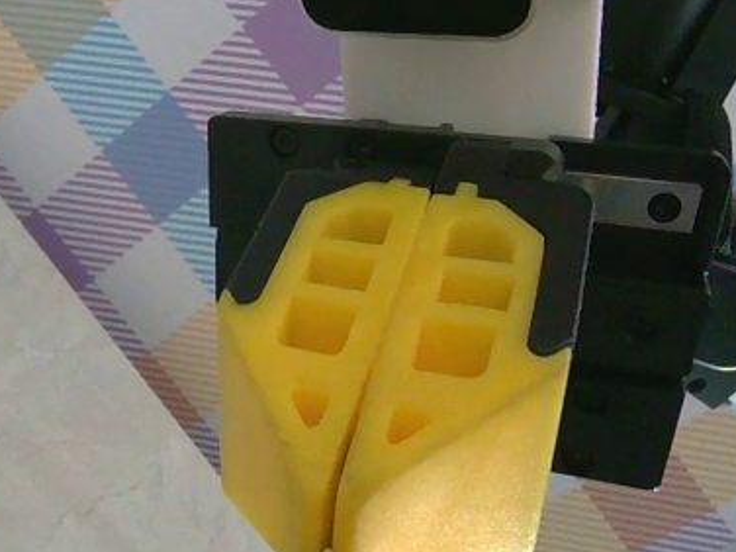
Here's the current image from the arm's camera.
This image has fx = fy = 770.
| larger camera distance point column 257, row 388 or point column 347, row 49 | point column 347, row 49 |
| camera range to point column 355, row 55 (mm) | 152 |
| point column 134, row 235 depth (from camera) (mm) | 733 |
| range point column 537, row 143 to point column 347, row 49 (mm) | 41 |
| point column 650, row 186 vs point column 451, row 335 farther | point column 650, row 186 |
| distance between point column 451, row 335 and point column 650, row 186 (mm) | 67 |
